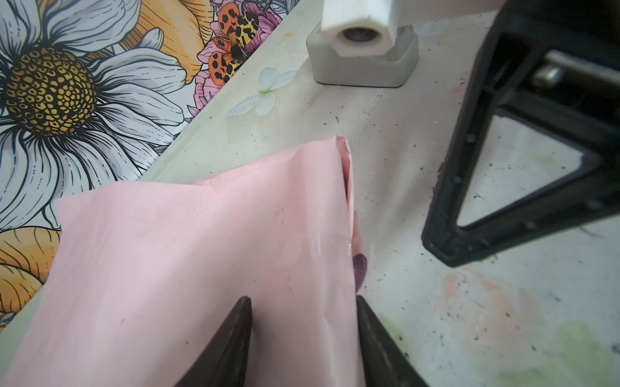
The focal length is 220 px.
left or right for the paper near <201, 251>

The lateral correction needed for the paper near <201, 251> is to the left.

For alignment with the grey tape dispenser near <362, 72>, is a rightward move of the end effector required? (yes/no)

yes

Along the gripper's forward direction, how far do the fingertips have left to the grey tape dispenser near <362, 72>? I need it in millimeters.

The gripper's remaining advance to be level with the grey tape dispenser near <362, 72> is 202 mm.

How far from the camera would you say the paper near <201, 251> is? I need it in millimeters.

The photo places the paper near <201, 251> at a depth of 116 mm.

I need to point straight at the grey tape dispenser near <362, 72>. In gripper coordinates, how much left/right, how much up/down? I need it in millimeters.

The in-plane displacement from the gripper axis to the grey tape dispenser near <362, 72> amounts to 69 mm right and 86 mm up.

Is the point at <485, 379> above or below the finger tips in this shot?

The point at <485, 379> appears below the finger tips in the shot.

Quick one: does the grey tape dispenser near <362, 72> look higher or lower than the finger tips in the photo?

In the photo, the grey tape dispenser near <362, 72> appears higher than the finger tips.

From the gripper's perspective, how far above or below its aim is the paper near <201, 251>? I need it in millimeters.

Viewed through the wrist-mounted camera, the paper near <201, 251> is displaced vertically from the gripper's boresight by 7 mm up.

